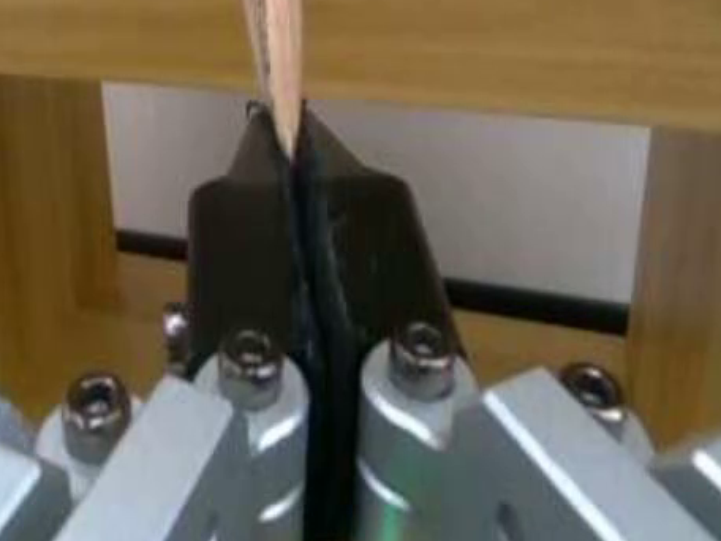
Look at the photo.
how far away is the spot at (165,52) from the camera in this shot
(in cm) Reply in plain English.
Around 36.2 cm.
How far is the spot at (141,358) from where the picture was taken? (in cm) Reply in plain English.
75.9 cm or so.
What's the camera's distance to the spot at (230,29)? (in cm) Reply in plain English.
Looks like 35.3 cm.
how about the spot at (114,261), is it farther than 40 cm from the camera
Yes.
Quick one: depth of the spot at (585,193)? (in cm) Reply in plain English.
87.9 cm, roughly.
Between the spot at (141,358) and the spot at (114,261), what's the distance? (in cm) Reply in plain English.
13.9 cm or so.
Please tell me the depth of the spot at (83,212) as seen from the camera. (in cm) Reply in plain English.
Around 78.0 cm.
